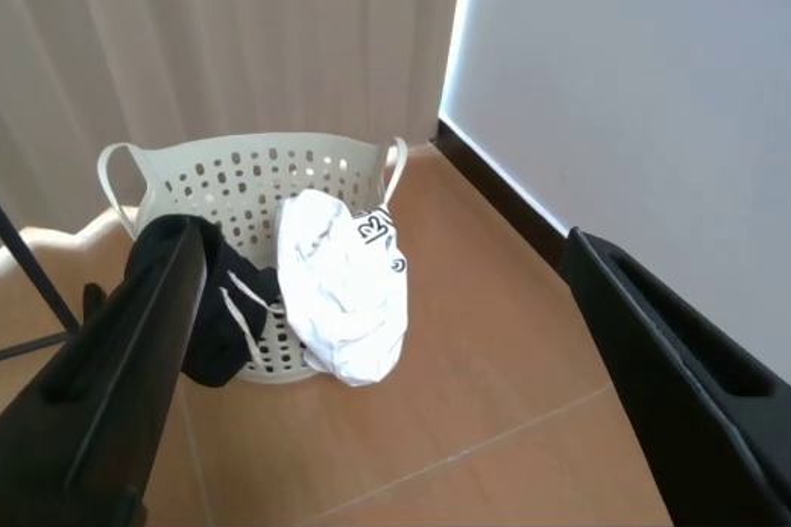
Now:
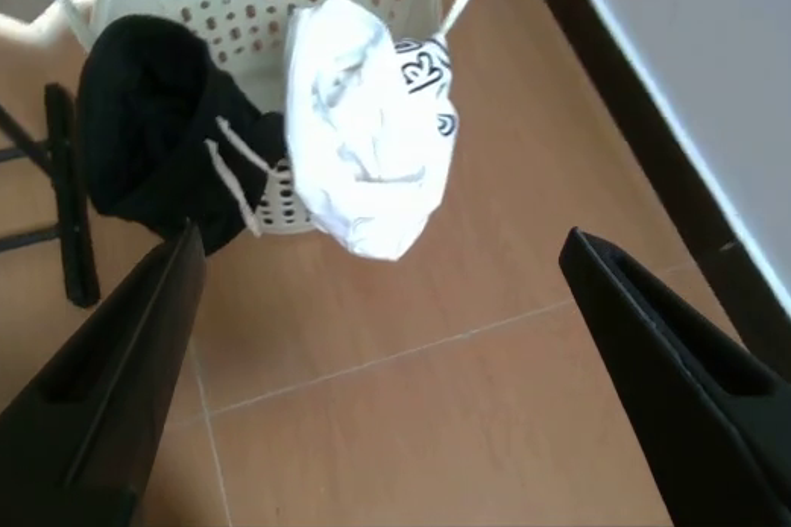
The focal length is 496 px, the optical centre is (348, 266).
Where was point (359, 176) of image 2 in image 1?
[337, 310]
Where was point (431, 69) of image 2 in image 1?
[379, 226]
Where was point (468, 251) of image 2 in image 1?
[447, 382]
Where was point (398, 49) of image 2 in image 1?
[354, 216]
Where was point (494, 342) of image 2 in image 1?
[483, 460]
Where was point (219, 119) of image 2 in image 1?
[229, 272]
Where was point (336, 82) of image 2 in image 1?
[313, 245]
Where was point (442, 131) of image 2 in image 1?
[395, 269]
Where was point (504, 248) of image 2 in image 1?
[478, 376]
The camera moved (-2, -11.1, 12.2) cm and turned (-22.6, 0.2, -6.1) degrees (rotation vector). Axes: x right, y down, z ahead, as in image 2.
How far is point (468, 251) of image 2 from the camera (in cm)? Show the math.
Same point in image 1: (447, 382)
Lens distortion: small
Without the rotation = (447, 382) rotated by (22.6, -0.2, 6.1) degrees = (441, 194)
Shift in y = 194 - 251 = -57 px
Pixels from centre = 194 - 266 = -72 px
Depth = (focal length * move down - pixels from centre * move ahead) / shift = (496 * (-11.1) - (-72) * 12.2) / (-57) = (-5505.6 - (-878.4)) / (-57) = -4627.2 / (-57) = 81.2 cm
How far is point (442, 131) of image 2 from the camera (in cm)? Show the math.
Same point in image 1: (395, 269)
Lens distortion: small
Without the rotation = (395, 269) rotated by (22.6, -0.2, 6.1) degrees = (407, 69)
Shift in y = 69 - 131 = -62 px
Pixels from centre = 69 - 266 = -197 px
Depth = (focal length * move down - pixels from centre * move ahead) / shift = (496 * (-11.1) - (-197) * 12.2) / (-62) = (-5505.6 - (-2403.4)) / (-62) = -3102.2 / (-62) = 50.0 cm
